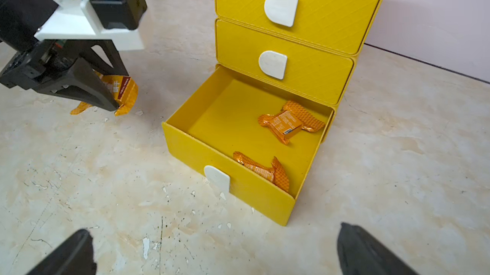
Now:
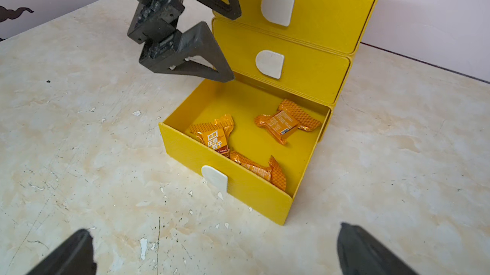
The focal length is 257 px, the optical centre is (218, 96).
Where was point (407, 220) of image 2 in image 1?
[410, 222]
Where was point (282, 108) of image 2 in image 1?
[287, 108]
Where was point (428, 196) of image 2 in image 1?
[431, 198]
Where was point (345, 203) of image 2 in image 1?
[347, 204]
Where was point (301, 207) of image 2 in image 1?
[304, 208]
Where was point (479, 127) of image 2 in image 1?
[484, 129]
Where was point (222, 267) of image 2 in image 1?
[225, 268]
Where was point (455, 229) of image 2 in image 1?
[459, 232]
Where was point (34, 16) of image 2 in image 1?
hidden
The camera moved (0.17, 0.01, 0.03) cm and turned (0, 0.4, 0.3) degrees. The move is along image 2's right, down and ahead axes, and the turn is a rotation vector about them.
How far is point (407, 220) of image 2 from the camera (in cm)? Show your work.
In image 1: (410, 222)
Lens distortion: small, but non-square pixels can throw off triangulation
Depth by eye ≈ 31.3 cm
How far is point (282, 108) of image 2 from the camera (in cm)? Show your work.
In image 1: (287, 108)
Lens distortion: small
Corrected for the turn = (287, 108) rotated by (0, -0.4, -0.3) degrees = (285, 108)
Shift in x = 285 − 282 = 3 px, too small to triangulate
Depth by eye ≈ 42.4 cm
